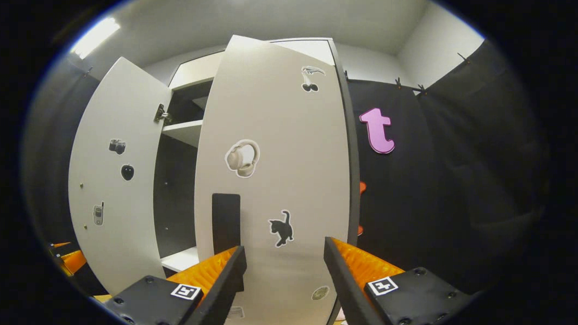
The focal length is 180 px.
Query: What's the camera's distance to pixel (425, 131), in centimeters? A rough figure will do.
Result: It's 77 cm away.
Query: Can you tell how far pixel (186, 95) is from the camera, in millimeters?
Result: 467 mm or so.
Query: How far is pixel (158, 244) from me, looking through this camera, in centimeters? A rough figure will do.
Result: It's about 35 cm away.
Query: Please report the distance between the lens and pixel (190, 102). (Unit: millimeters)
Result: The camera is 521 mm from pixel (190, 102).
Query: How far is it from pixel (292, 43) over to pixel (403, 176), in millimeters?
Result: That's roughly 805 mm.
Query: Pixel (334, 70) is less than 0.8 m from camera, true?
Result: yes
